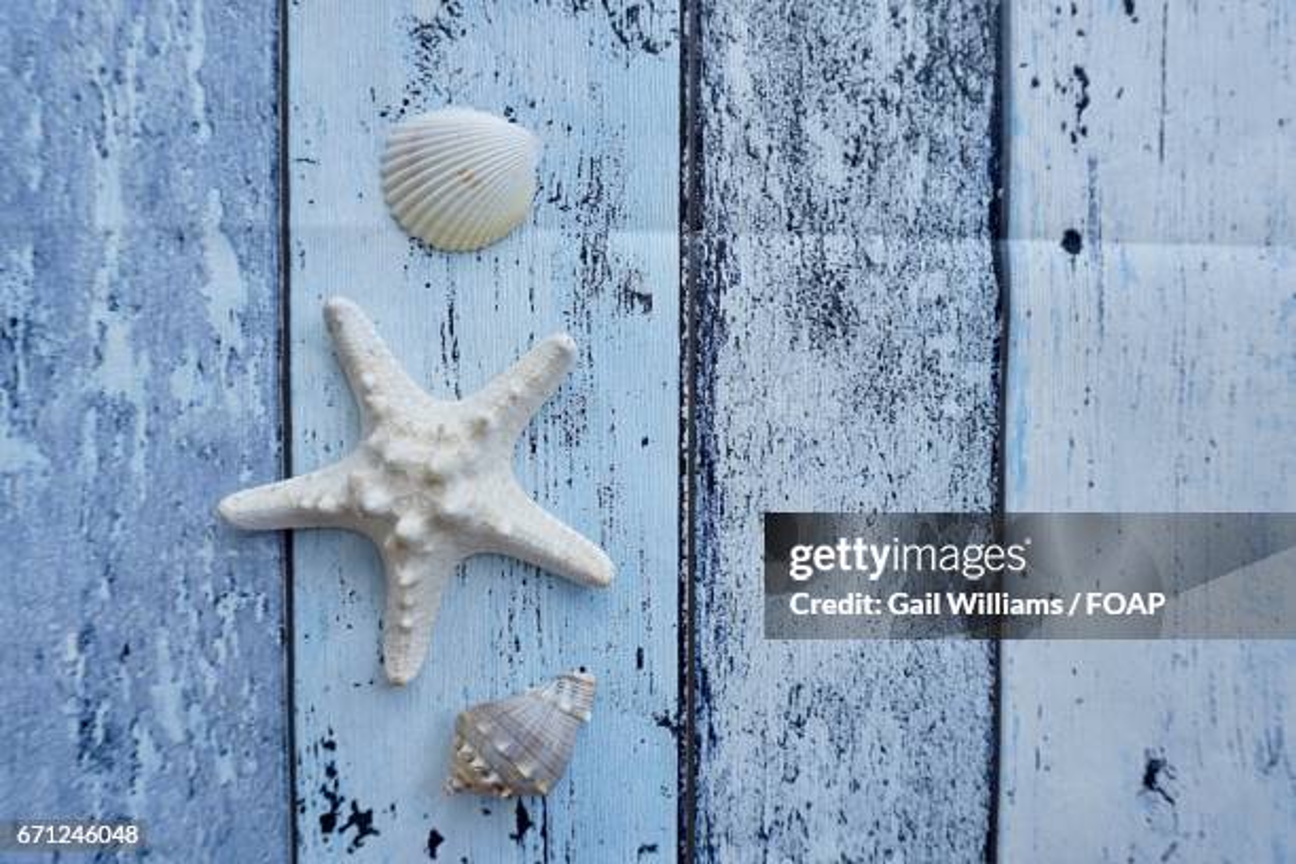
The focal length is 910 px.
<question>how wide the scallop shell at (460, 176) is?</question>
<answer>38 mm</answer>
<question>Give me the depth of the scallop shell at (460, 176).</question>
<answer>229 mm</answer>
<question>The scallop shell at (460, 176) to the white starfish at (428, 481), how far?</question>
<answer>77 mm</answer>
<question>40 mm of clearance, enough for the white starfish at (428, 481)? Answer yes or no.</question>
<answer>No</answer>
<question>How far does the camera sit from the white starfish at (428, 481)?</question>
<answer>219 mm</answer>
